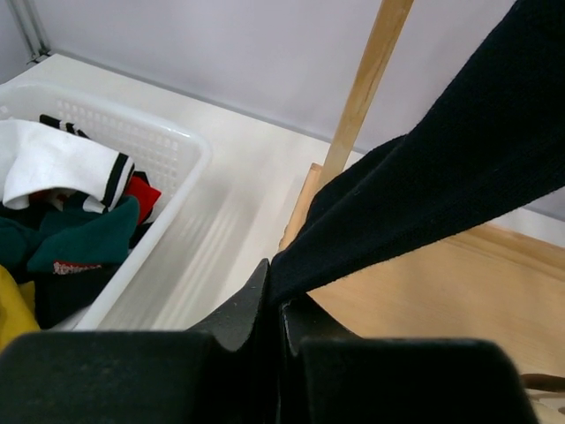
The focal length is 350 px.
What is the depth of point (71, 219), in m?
0.34
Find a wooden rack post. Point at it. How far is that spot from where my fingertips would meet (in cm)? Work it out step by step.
Where the fingertips would meet: pixel (273, 262), depth ≈ 14.9 cm
Wooden rack post: pixel (362, 88), depth ≈ 23.5 cm
Ahead = object depth - fingertip depth = 23.5 - 14.9 = 8.6 cm
Right of the fingertips ≈ 5.8 cm
Down from the fingertips ≈ -10.6 cm
Straight-line distance = sqrt(ahead^2 + right^2 + down^2) = sqrt(8.6^2 + 5.8^2 + (-10.6)^2) = 14.8 cm
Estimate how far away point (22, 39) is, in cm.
63.4
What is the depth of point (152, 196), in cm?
40.0
